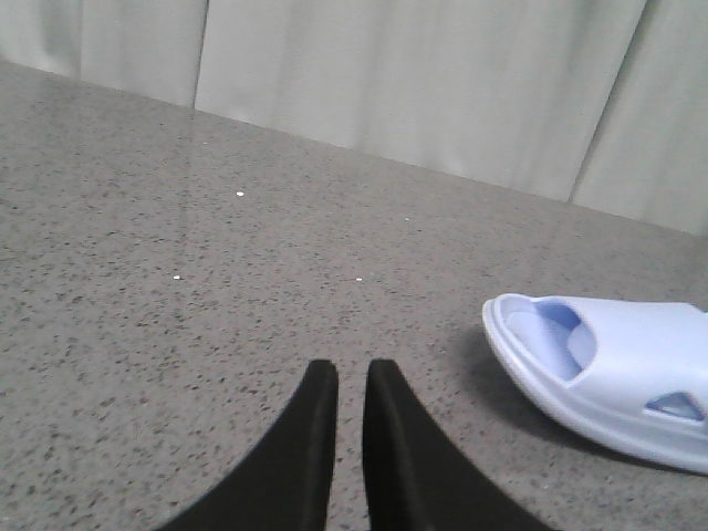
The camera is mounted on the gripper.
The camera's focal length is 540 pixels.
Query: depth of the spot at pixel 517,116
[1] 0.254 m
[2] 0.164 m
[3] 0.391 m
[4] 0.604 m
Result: 4
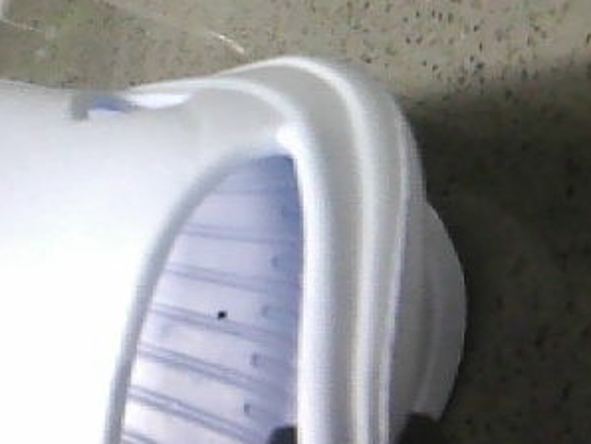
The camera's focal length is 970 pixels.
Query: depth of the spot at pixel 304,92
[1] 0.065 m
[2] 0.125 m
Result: 2
